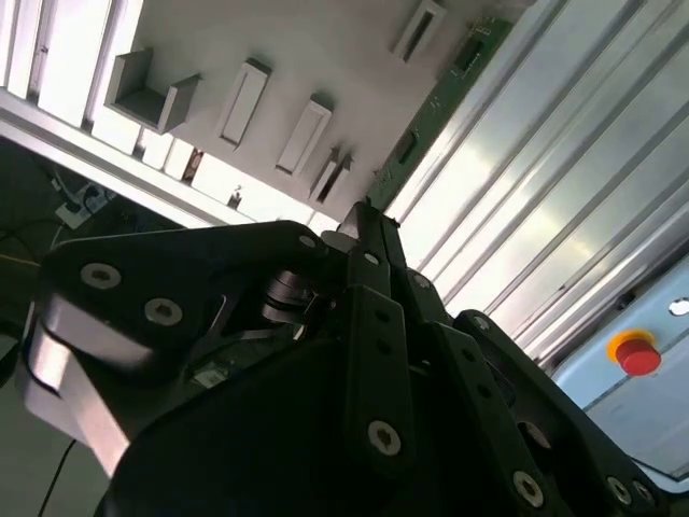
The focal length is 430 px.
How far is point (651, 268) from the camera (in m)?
0.35
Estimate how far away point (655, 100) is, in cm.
28.5
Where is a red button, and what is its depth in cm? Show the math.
Pixel: (637, 355)
Opposite edges: (624, 370), (651, 344)
Apparent size = sqrt((651 - 624)**2 + (370 - 344)**2) = 37 px
Actual size ~ 2.9 cm
Depth = focal length * actual size / apparent size = 430 * 2.9 / 37 = 33.7 cm
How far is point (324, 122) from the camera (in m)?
0.28
